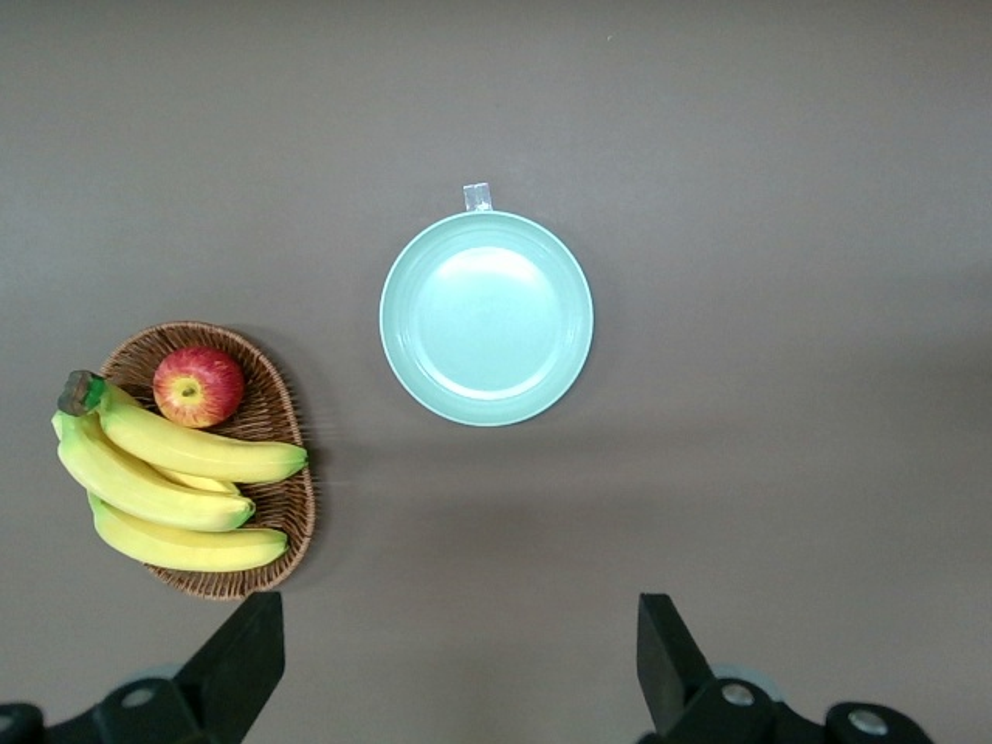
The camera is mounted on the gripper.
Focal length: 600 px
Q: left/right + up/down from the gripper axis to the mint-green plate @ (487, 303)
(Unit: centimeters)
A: left: 0.3 cm, up: 9.8 cm
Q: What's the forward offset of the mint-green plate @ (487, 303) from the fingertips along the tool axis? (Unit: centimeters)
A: 41.3 cm
